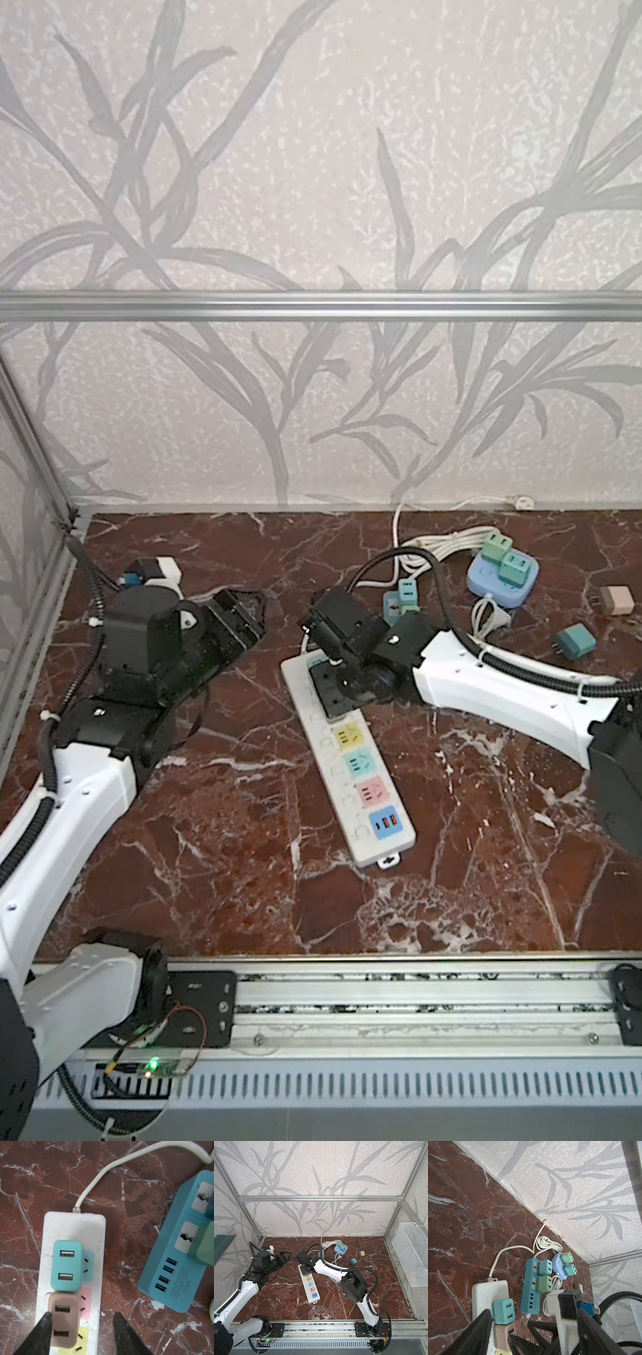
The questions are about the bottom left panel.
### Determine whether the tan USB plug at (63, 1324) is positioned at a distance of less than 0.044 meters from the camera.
No

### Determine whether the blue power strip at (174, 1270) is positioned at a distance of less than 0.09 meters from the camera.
No

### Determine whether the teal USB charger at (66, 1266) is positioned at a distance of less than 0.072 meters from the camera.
No

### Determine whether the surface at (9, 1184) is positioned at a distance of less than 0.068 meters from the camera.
No

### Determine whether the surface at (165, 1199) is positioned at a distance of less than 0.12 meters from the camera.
No

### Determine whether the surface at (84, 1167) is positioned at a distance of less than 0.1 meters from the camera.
No

